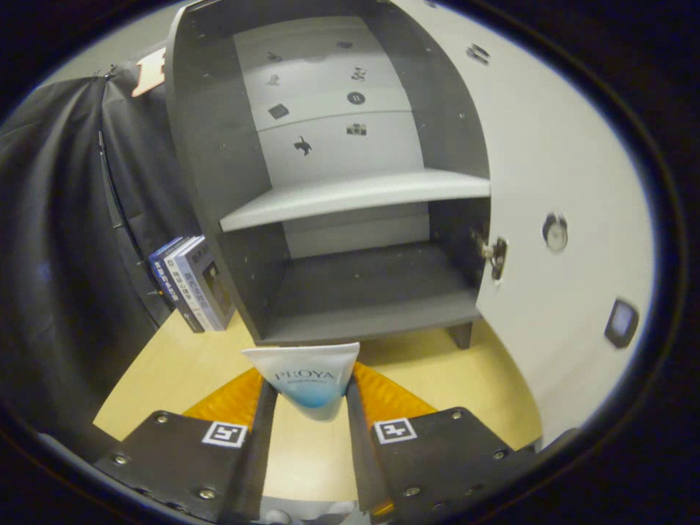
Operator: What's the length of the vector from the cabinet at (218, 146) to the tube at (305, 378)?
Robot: 33.7 centimeters
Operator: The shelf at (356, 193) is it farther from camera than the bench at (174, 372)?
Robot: nope
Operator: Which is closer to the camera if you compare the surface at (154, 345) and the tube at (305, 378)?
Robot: the tube at (305, 378)
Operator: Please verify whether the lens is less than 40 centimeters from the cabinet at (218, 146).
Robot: yep
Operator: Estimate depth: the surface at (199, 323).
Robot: 53.5 centimeters
